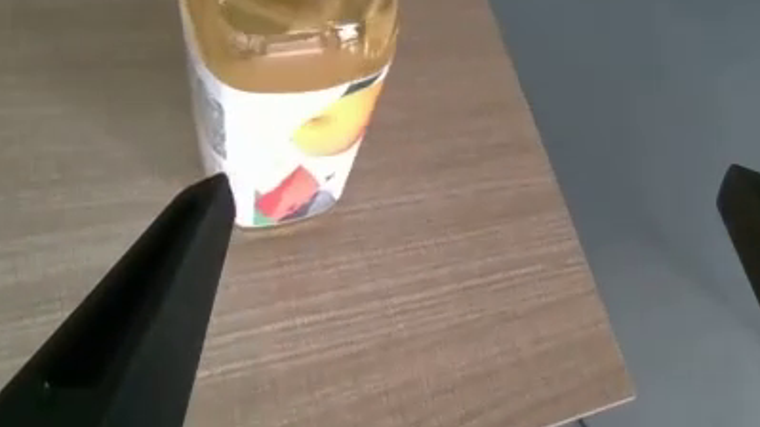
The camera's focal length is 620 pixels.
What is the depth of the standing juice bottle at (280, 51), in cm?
17.7
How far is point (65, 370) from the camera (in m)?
0.075
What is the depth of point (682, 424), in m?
1.130
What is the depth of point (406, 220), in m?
0.308
